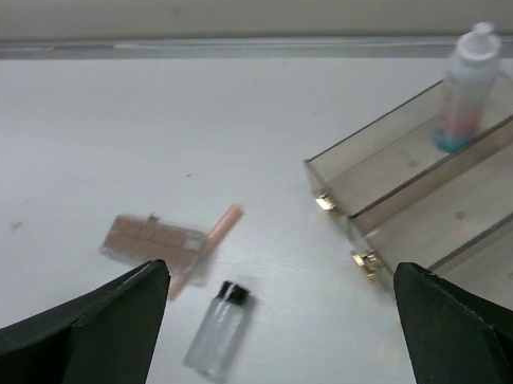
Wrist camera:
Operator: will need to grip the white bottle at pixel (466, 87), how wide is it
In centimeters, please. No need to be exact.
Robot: 4 centimeters
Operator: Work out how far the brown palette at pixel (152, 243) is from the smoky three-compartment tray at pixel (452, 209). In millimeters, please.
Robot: 330 millimeters
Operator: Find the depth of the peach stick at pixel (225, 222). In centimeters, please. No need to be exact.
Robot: 48 centimeters
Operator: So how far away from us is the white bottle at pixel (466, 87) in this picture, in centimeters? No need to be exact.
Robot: 37 centimeters
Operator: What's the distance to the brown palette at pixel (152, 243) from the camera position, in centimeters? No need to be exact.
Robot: 47 centimeters
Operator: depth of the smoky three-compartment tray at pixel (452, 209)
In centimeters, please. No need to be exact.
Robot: 44 centimeters
